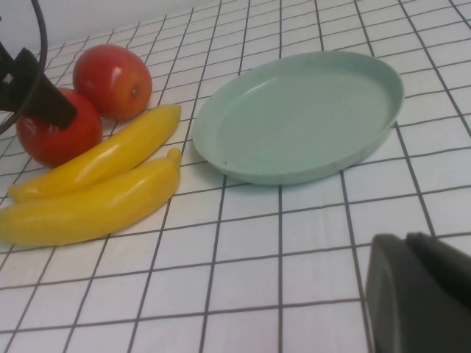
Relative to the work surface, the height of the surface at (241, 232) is 0.0 centimetres.
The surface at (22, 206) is 3.3 centimetres above the work surface.
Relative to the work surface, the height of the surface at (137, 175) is 3.4 centimetres.
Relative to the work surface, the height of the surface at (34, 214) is 3.3 centimetres.
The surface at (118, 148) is 3.1 centimetres above the work surface.
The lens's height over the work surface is 23.9 centimetres.
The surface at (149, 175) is 3.2 centimetres above the work surface.
